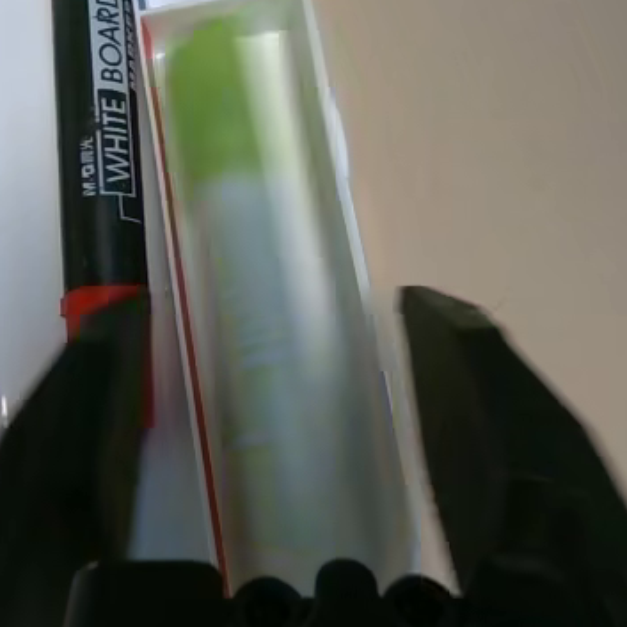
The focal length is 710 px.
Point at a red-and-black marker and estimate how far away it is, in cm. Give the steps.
Location: (93, 11)
Endpoints: (57, 117), (135, 115)
Apparent size = sqrt((135 - 57)^2 + (117 - 115)^2) = 78 px
Real size: about 1.7 cm
Distance = focal length * real size / apparent size = 710 * 1.7 / 78 = 15.5 cm
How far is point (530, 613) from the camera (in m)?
0.060
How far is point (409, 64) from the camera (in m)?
0.161
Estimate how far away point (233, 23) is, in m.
0.162
